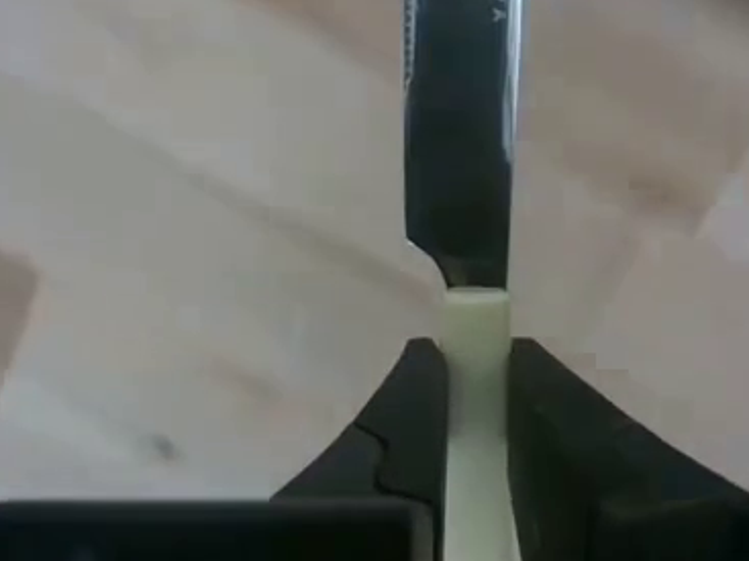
**Question:** What 3D move, in the hand's own frame, puts the fingertips on the blade seen at (458, 84)? (in mm) Positive means right and up and forward.
**Answer:** [-3, 45, -6]

